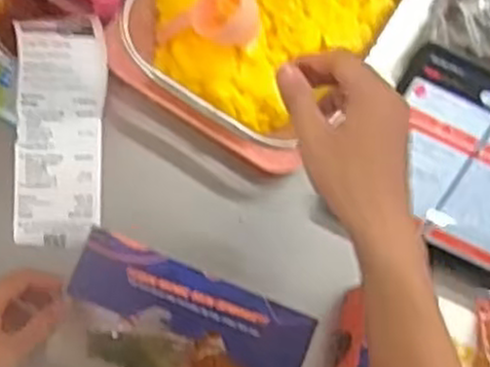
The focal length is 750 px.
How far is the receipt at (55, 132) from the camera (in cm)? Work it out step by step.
Edge pixels: (66, 19), (63, 247)
Actual size ~ 20.4 cm
Size in the image = sqrt((66 - 63)**2 + (247 - 19)**2) = 228 px
Distance = focal length * actual size / size in the image = 750 * 20.4 / 228 = 67.1 cm
